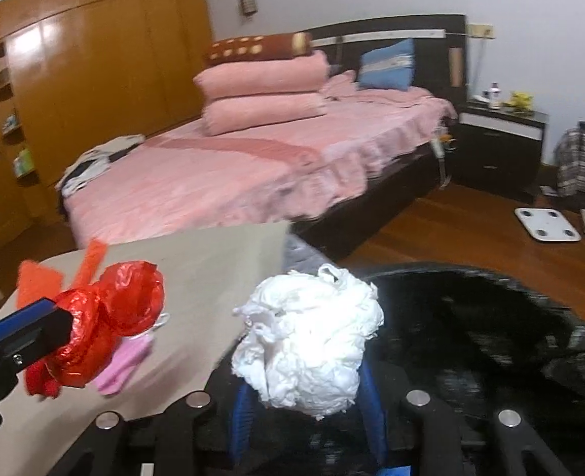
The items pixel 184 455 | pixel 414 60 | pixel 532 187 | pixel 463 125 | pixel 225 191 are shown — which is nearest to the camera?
pixel 184 455

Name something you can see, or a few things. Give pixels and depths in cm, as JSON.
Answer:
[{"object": "black trash bin", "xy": [535, 320], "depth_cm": 22.5}, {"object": "white paper wad", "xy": [307, 336], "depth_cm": 9.2}]

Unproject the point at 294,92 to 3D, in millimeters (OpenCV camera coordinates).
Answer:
(5, -689, 1361)

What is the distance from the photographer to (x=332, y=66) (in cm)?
215.0

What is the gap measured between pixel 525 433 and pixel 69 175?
6.529ft

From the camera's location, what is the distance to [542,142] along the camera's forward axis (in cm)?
111.2

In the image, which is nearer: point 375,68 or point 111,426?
point 111,426

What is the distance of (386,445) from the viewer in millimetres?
61

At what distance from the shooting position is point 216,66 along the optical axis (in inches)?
51.32

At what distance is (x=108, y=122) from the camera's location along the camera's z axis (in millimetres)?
2640

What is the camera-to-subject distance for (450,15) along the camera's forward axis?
1375 mm

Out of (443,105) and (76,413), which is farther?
(443,105)

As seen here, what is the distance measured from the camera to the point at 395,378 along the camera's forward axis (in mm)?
82

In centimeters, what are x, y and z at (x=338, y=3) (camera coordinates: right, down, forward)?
(33.1, -184.3, 190.9)

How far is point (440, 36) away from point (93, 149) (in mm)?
2267

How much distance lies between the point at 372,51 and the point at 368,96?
44.8 cm

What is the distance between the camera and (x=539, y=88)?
122.0cm

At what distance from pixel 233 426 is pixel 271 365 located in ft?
0.08
